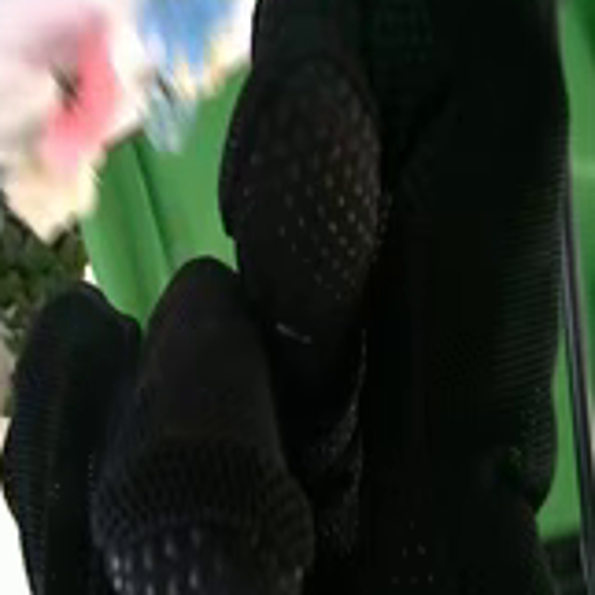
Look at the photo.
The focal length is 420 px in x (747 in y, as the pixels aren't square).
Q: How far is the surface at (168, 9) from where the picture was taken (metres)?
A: Estimated at 0.192m.
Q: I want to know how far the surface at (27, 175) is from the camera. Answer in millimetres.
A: Roughly 262mm.
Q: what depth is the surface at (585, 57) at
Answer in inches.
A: About 48.0in.
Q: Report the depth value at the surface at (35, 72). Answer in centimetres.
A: Its depth is about 20.1cm.
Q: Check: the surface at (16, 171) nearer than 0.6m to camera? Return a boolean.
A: true
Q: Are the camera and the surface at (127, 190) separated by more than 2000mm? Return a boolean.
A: false
